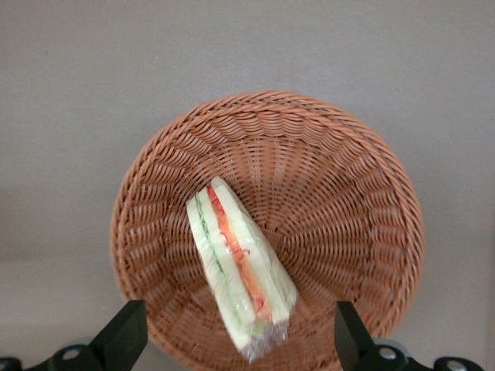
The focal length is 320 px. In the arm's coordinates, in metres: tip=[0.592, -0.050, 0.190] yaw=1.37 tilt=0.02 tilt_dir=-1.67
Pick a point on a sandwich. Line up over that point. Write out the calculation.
Sandwich: at (241, 269)
Where the gripper would land: (254, 246)
Gap right in the picture ~ -0.010 m
Gap up in the picture ~ -0.015 m
Picture right, in the arm's axes = (cos(yaw), sin(yaw)) = (cos(1.37), sin(1.37)) = (0.199, 0.980)
Picture up, in the arm's axes = (-sin(yaw), cos(yaw)) = (-0.980, 0.199)
Move = gap right * picture right + gap up * picture up = -0.010 * (0.199, 0.980) + (-0.015) * (-0.980, 0.199) = (0.013, -0.013) m
Goal = tip + move = (0.592, -0.050) + (0.013, -0.013) = (0.605, -0.063) m
Length of the move = sqrt(0.013**2 + (-0.013)**2) = 0.018 m
Already lined up (within 0.02 m)? 0.018 < 0.02, so yes
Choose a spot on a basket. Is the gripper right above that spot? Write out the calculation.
Basket: at (347, 173)
Where the gripper would land: (254, 246)
Gap right in the picture ~ 0.090 m
Gap up in the picture ~ 0.053 m
Picture right, in the arm's axes = (cos(yaw), sin(yaw)) = (cos(1.37), sin(1.37)) = (0.199, 0.980)
Picture up, in the arm's axes = (-sin(yaw), cos(yaw)) = (-0.980, 0.199)
Move = gap right * picture right + gap up * picture up = 0.090 * (0.199, 0.980) + 0.053 * (-0.980, 0.199) = (-0.034, 0.099) m
Goal = tip + move = (0.592, -0.050) + (-0.034, 0.099) = (0.558, 0.049) m
Length of the move = sqrt((-0.034)**2 + 0.099**2) = 0.105 m
Lined up (within 0.02 m)? 0.105 >= 0.02, so no
